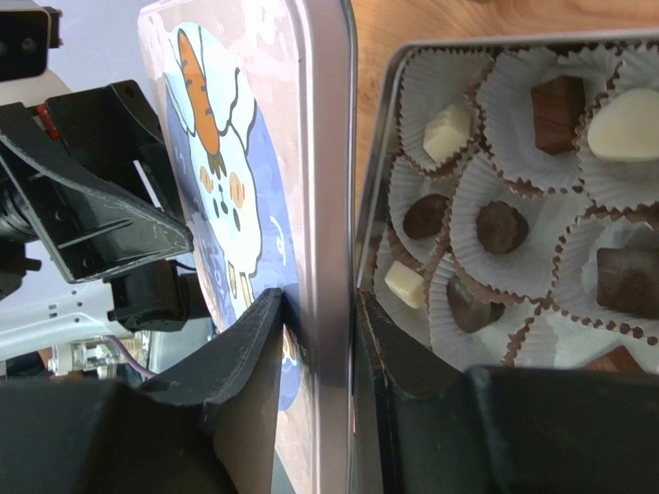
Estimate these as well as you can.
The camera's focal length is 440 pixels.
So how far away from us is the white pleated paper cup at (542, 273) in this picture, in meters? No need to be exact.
The camera is 0.23 m from the white pleated paper cup at (542, 273).
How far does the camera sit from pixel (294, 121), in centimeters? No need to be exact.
11 cm, roughly.
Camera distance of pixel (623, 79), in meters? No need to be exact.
I'd estimate 0.19 m.
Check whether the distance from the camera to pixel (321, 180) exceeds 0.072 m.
Yes.
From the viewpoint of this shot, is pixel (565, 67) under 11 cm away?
No.
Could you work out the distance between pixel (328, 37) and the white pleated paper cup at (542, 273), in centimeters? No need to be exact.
It's about 18 cm.
